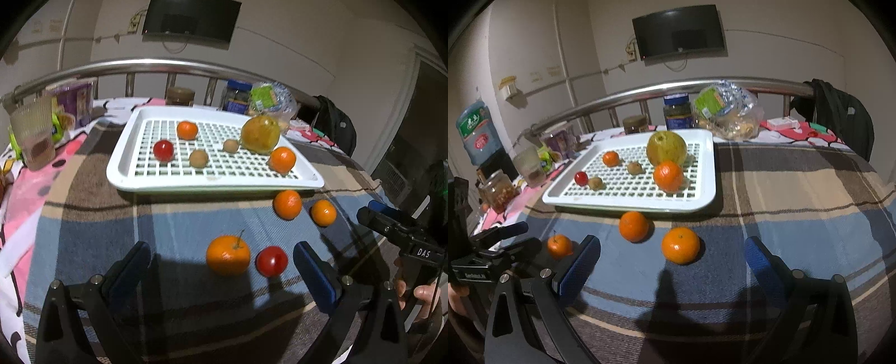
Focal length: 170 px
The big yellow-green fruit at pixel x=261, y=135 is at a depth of twenty-seven centimetres.
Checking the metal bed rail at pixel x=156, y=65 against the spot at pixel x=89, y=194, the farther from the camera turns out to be the metal bed rail at pixel x=156, y=65.
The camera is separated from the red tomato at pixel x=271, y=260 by fourteen centimetres.
